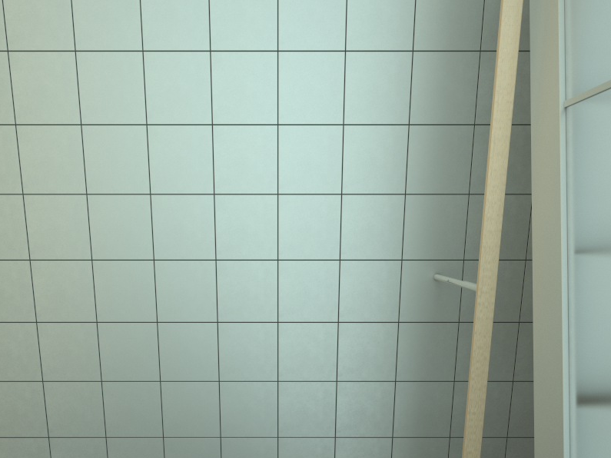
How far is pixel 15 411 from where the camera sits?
3.44m

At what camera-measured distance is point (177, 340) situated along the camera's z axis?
3.48 meters

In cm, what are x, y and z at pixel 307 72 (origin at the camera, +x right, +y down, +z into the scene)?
(0, -72, 352)

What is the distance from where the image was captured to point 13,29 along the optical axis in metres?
3.46

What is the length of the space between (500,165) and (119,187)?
1853 millimetres

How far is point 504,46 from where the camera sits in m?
2.69

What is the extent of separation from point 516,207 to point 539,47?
1071 millimetres

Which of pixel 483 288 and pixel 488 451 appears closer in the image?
pixel 483 288

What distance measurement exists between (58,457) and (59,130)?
172 centimetres

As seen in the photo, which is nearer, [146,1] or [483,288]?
[483,288]

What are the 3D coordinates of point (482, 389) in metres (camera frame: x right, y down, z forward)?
(0.74, 0.65, 2.68)

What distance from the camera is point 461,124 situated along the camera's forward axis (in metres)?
3.54

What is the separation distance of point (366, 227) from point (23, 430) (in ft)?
7.14

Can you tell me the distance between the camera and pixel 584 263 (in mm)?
2115

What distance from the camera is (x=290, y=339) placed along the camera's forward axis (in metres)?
3.51

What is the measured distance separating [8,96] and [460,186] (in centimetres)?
227

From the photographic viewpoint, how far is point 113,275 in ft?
11.4

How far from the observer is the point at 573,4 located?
2.43 metres

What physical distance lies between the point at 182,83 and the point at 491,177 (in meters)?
1.61

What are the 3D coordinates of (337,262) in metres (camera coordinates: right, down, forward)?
(0.17, 0.17, 3.52)
